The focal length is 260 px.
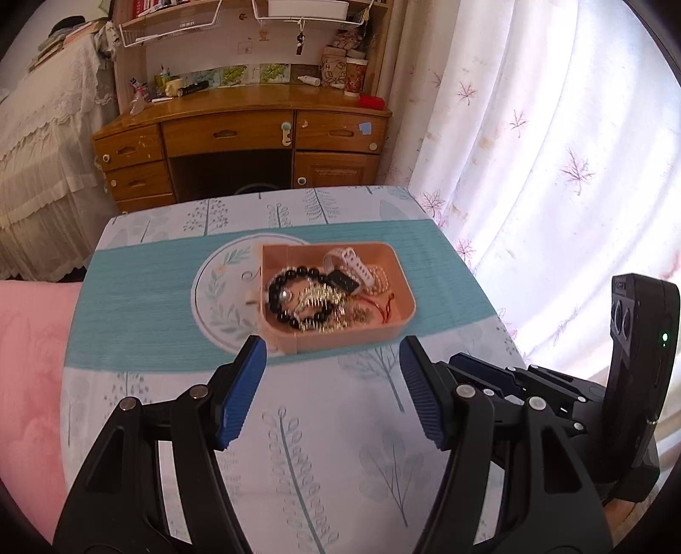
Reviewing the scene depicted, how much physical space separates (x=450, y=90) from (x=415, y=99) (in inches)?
7.61

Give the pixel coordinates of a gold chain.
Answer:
(317,298)

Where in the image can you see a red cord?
(378,307)

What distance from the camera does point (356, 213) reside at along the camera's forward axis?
47.4 cm

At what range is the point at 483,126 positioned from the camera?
43.4cm

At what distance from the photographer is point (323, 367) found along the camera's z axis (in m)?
0.280

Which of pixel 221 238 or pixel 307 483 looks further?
pixel 221 238

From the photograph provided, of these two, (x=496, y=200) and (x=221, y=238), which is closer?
(x=221, y=238)

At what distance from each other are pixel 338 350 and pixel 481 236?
0.412 meters

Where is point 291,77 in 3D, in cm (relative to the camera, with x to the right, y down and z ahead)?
(-21.8, -97.7, 107.6)

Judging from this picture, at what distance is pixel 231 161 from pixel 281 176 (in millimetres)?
210

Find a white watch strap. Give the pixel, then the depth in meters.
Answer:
(353, 260), 0.317 meters

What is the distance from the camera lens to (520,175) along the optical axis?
14.43 inches

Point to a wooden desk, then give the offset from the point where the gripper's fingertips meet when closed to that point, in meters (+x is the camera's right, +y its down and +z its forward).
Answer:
[238, 111], offset (-0.318, -0.561, 0.596)

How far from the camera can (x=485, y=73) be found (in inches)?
15.51

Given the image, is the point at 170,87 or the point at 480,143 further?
the point at 170,87

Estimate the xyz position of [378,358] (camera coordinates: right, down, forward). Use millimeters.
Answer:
(53, 106, 295)

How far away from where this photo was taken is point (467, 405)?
0.217ft

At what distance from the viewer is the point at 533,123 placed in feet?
1.114

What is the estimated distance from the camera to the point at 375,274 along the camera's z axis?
37.2 centimetres

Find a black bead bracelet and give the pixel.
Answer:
[294,272]

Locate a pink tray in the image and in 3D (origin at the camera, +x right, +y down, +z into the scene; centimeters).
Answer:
(349, 341), at (1.8, 8.2, 28.7)

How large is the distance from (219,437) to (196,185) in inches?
43.08
